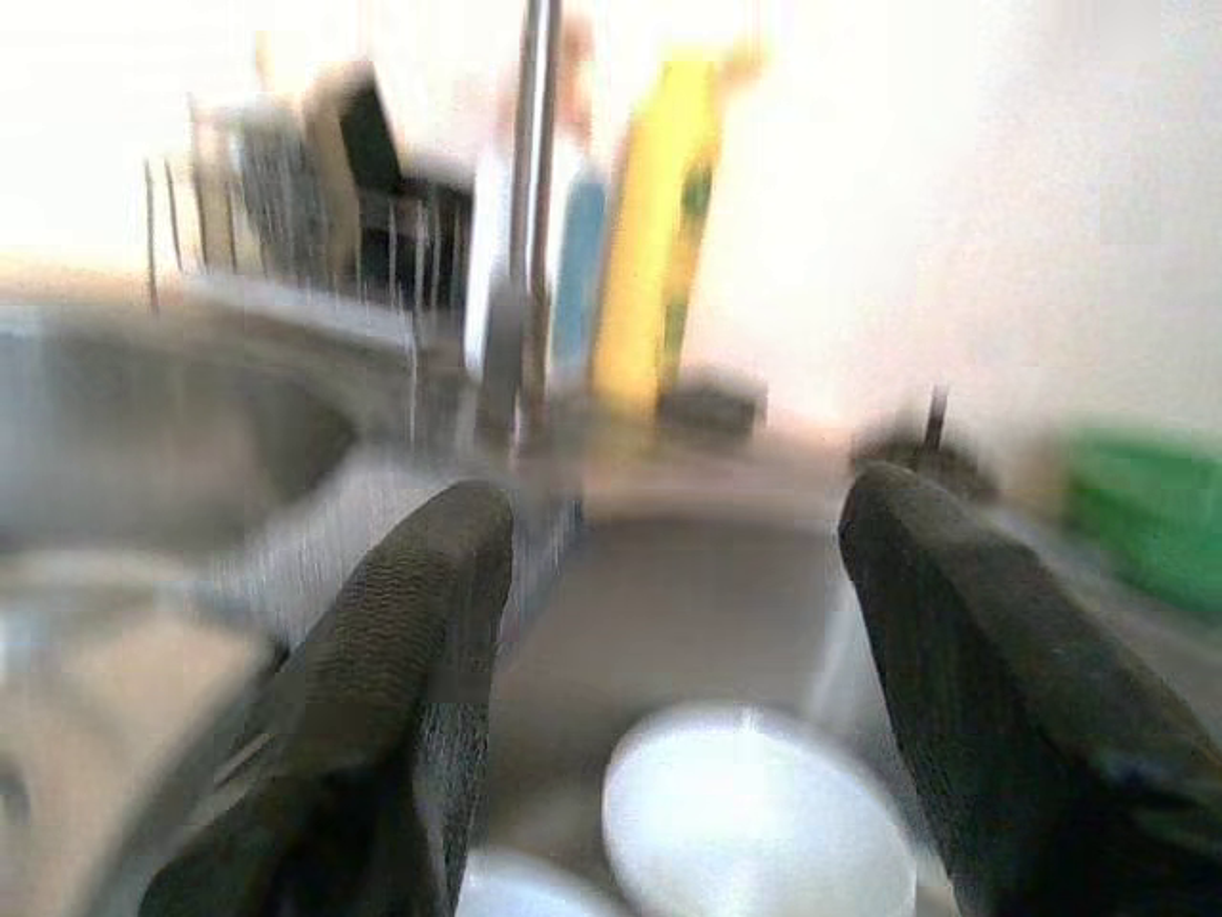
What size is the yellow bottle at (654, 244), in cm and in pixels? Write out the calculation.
Real size: about 18.7 cm
Endpoints: (619, 408), (697, 53)
Size in pixels = sqrt((697 - 619)^2 + (408 - 53)^2) = 363 px
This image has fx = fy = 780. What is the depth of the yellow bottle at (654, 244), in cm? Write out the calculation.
Depth = focal length * real size / size in pixels = 780 * 18.7 / 363 = 40.2 cm
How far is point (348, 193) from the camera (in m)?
0.41
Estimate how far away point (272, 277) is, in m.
0.45
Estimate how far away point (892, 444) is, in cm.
41.8
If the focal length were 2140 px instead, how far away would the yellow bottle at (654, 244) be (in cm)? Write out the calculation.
Depth = focal length * real size / size in pixels = 2140 * 18.7 / 363 = 110.2 cm
